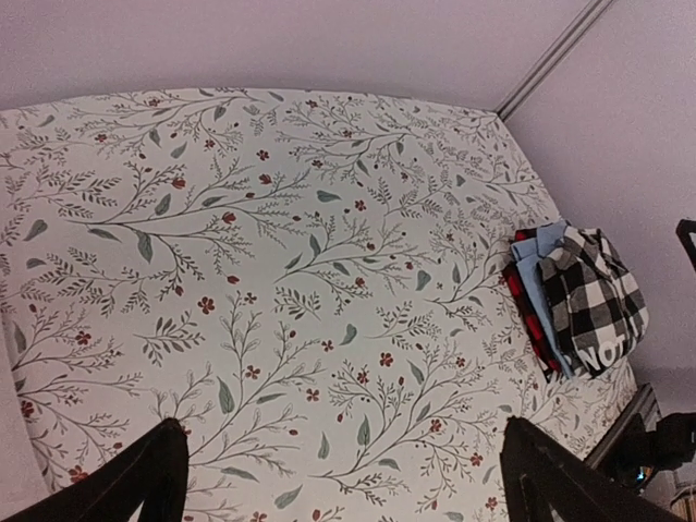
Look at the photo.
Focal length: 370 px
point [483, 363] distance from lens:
44.5cm
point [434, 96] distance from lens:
70.5cm
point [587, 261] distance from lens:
47.8cm
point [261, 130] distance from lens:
47.5cm
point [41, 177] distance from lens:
31.8cm
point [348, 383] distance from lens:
36.6cm
